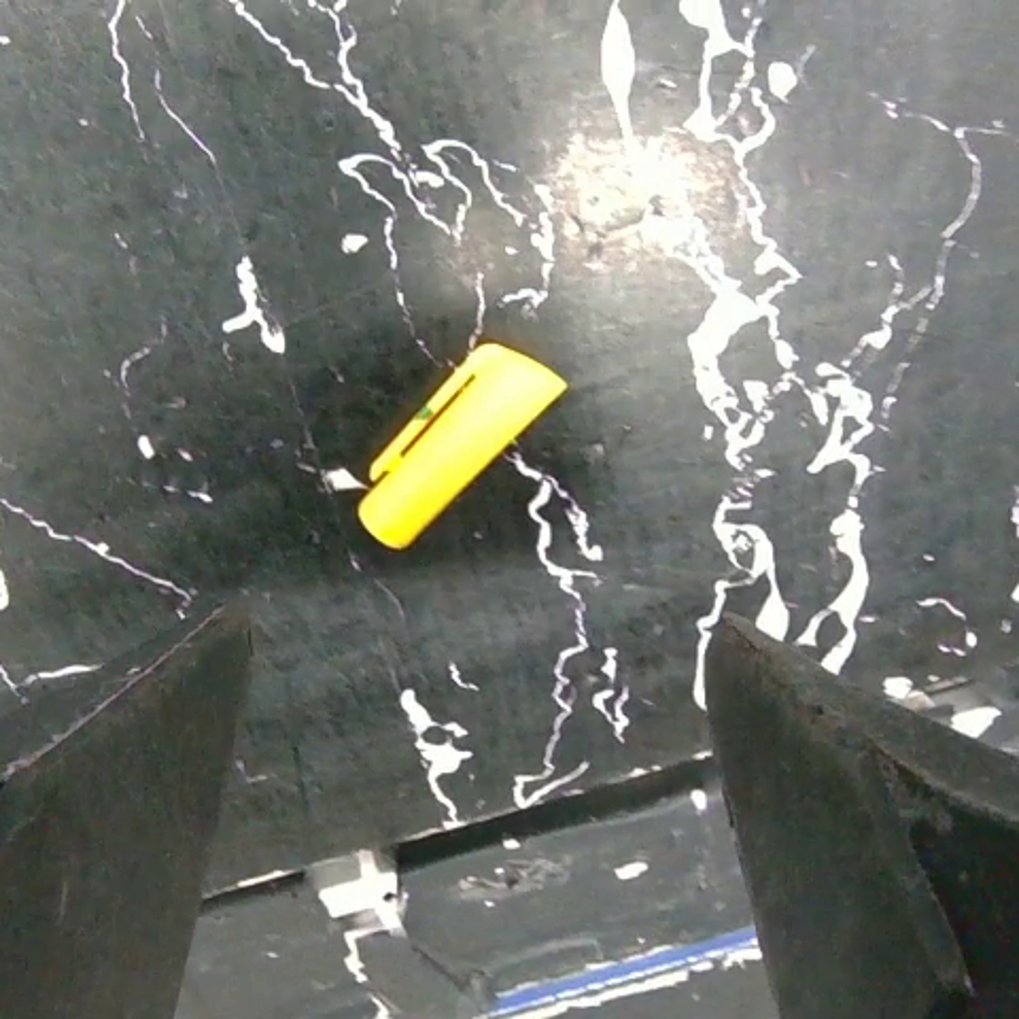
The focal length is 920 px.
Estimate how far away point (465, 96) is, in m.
0.138
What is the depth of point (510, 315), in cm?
15.6
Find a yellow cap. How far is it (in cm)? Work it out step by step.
Position in the image: (504, 387)
Endpoints: (366, 524), (531, 359)
Size in the image = √((531 - 366)² + (524 - 359)²) = 233 px
True size ≈ 4.1 cm
Depth = focal length × true size / size in the image = 920 × 4.1 / 233 = 16.2 cm
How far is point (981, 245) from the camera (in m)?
0.163
